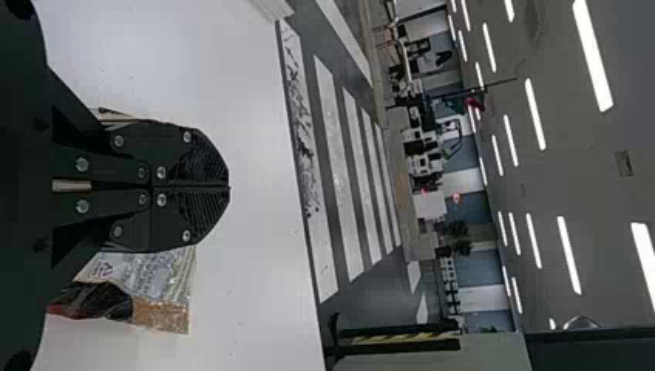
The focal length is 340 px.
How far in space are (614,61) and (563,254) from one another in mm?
3753

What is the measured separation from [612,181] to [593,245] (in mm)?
1239

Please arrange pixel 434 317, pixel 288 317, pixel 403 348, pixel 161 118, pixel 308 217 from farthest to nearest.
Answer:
pixel 434 317 → pixel 308 217 → pixel 403 348 → pixel 288 317 → pixel 161 118

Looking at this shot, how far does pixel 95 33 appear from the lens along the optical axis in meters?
0.266

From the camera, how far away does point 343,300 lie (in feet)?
9.417

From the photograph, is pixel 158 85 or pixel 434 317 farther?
pixel 434 317

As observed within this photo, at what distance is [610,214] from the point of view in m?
3.750

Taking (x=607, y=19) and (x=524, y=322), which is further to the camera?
(x=524, y=322)

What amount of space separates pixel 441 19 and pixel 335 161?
1268.9 cm

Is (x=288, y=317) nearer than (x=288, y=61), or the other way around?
(x=288, y=317)

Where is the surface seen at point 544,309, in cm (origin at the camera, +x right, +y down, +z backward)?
(489.9, 291.6, -769.8)

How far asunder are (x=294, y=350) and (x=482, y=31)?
32.238 feet

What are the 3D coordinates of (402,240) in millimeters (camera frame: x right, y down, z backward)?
(1346, 1091, -6495)

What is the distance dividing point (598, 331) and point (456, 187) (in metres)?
14.455

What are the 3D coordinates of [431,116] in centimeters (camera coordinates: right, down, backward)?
(292.2, -199.0, -990.2)

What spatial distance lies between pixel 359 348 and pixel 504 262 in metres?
12.663

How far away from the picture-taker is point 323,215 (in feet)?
9.147

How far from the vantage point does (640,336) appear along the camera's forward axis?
3.856 feet

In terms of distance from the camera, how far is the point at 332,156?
3.332 m

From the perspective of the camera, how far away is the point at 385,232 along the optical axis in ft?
16.772

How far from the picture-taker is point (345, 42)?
4.909 m

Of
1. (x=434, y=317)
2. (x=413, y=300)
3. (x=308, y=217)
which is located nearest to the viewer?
(x=308, y=217)

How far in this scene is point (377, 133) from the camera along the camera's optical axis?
6082mm
